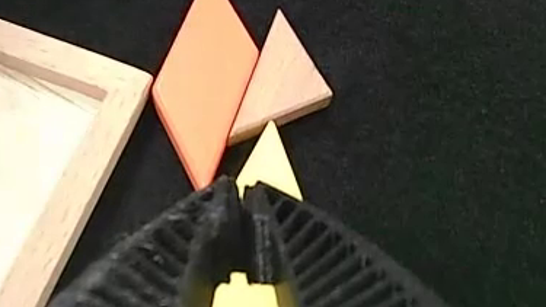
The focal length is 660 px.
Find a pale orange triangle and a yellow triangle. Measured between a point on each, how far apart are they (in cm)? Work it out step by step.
Pale orange triangle: pixel (281, 86), depth ≈ 18.9 cm
Yellow triangle: pixel (267, 163), depth ≈ 17.7 cm
Offset across the image ≈ 2.1 cm
Depth offset = 18.9 − 17.7 = 1.2 cm
Total distance = √(offset across the image² + depth offset²) = √(2.1² + 1.2²) = 2.4 cm
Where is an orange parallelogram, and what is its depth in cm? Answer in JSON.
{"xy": [204, 80], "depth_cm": 18.7}
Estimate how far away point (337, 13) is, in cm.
21.4
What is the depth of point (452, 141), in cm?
20.0
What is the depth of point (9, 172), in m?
0.17
